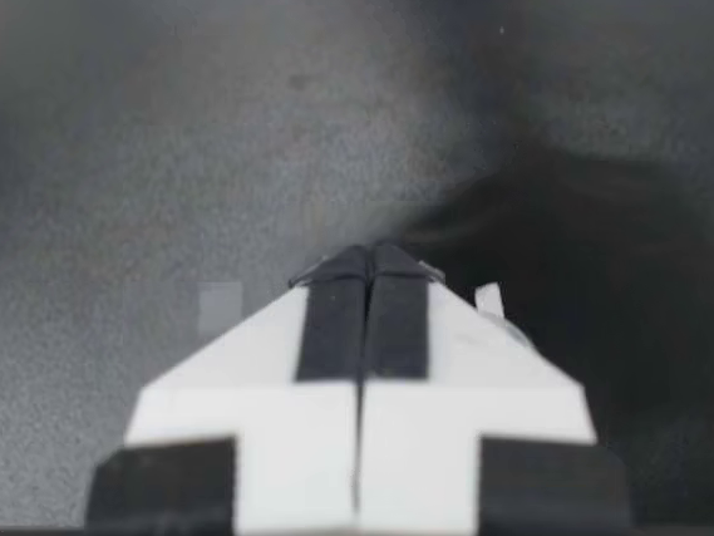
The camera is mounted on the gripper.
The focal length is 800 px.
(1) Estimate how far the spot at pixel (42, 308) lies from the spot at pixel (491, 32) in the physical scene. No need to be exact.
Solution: ~24 cm.
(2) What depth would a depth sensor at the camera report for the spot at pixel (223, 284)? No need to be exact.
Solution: ~33 cm.
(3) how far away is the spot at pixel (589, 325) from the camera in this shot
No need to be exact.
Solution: ~29 cm.
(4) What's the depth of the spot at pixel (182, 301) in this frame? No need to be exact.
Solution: ~33 cm.
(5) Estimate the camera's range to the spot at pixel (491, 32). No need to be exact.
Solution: ~37 cm.
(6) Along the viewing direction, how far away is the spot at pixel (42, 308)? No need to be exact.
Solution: ~35 cm.
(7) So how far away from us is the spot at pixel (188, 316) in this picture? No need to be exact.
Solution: ~33 cm.
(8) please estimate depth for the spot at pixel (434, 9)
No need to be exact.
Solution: ~39 cm.
